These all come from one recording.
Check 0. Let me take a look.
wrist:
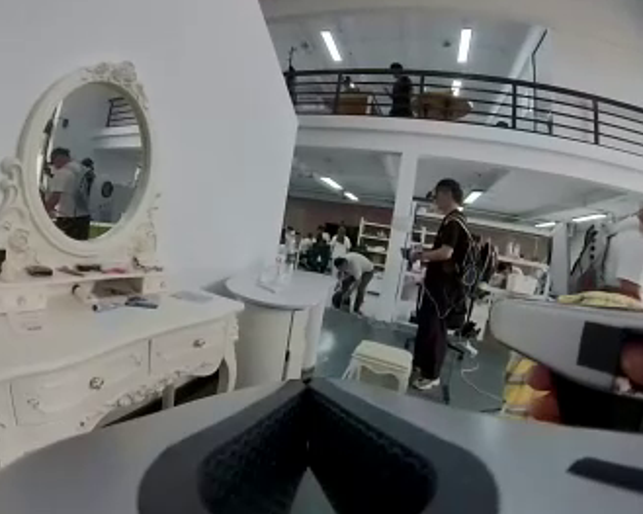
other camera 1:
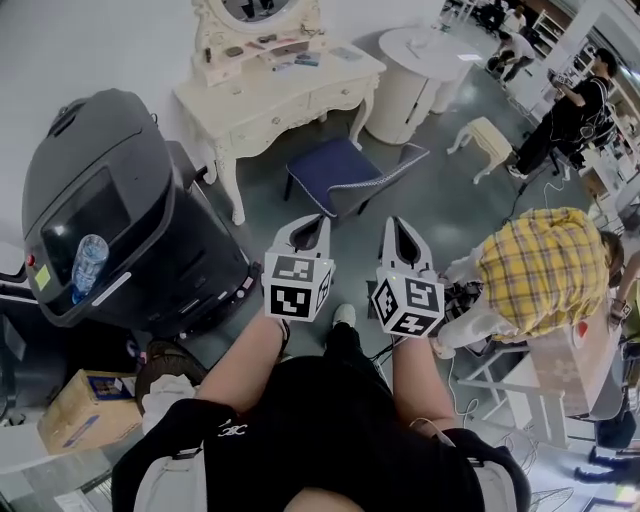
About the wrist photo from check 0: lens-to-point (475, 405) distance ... 2.1 m
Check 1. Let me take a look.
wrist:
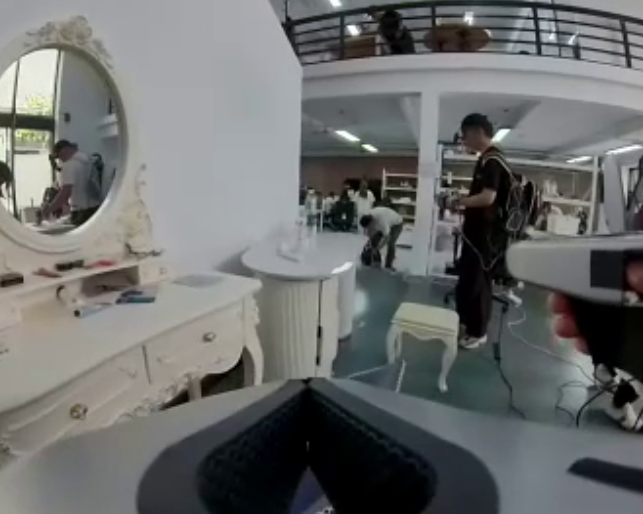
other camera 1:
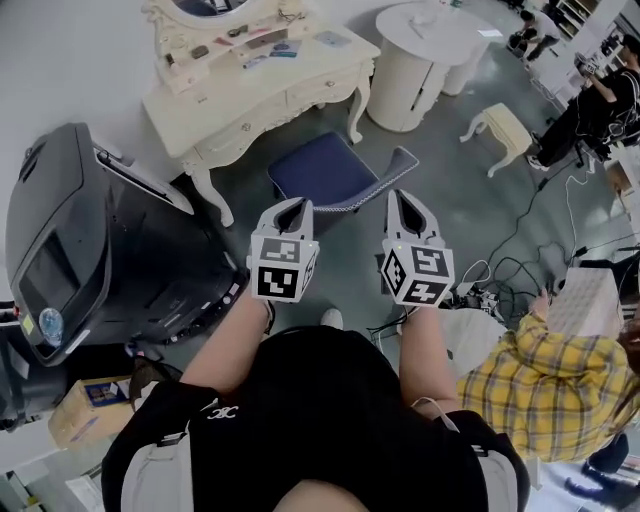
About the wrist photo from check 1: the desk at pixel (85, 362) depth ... 0.5 m
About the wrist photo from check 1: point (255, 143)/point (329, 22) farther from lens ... point (329, 22)
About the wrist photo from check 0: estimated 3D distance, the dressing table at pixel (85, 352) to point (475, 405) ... 2.5 m
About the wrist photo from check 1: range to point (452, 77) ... 3.1 m
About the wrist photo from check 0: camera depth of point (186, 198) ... 1.3 m
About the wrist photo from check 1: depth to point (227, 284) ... 1.0 m
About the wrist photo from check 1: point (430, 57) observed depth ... 3.0 m
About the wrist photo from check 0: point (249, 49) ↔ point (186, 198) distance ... 1.0 m
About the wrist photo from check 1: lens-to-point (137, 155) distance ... 0.9 m
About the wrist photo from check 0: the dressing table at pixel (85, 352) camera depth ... 0.5 m
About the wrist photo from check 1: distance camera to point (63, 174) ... 0.7 m
